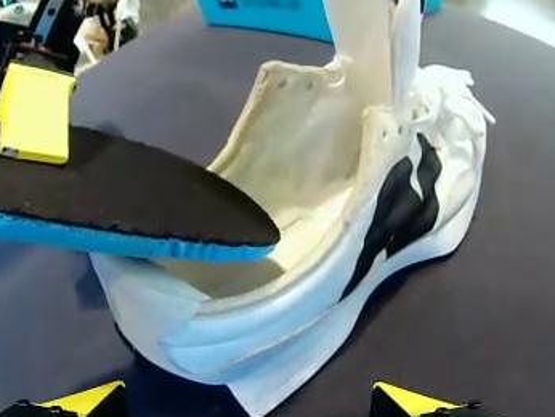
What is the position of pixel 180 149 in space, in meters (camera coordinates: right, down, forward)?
(-0.098, -0.062, 0.333)

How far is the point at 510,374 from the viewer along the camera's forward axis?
0.141 meters

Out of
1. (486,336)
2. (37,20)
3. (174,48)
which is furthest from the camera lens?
(174,48)

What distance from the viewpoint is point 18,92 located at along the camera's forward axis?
0.257ft

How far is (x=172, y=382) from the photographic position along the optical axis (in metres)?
0.177

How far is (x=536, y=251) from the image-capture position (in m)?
0.186

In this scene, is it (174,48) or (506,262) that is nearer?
(506,262)

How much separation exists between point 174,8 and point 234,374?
500.3 centimetres

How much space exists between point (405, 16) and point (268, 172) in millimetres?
102

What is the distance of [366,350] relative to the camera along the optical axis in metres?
0.171

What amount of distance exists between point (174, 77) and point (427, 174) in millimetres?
420

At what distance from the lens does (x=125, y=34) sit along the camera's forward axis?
1.984 m

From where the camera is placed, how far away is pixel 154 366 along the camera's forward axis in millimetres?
186

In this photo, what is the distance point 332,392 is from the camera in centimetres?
15.9

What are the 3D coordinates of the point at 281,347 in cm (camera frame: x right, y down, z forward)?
(0.2, 6.2, 14.3)

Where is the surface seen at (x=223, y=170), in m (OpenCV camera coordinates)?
(-0.025, -0.018, 0.157)

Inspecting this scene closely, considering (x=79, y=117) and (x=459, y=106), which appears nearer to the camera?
(x=459, y=106)

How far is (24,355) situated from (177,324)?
227mm

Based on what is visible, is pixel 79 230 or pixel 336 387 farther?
pixel 336 387

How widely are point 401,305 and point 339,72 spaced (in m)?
0.135

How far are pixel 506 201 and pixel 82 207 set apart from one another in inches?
10.48

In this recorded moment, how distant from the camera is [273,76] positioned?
14.8cm

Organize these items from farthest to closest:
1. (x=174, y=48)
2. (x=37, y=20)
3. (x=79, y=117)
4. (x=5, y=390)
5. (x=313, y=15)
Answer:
(x=174, y=48) → (x=79, y=117) → (x=313, y=15) → (x=5, y=390) → (x=37, y=20)
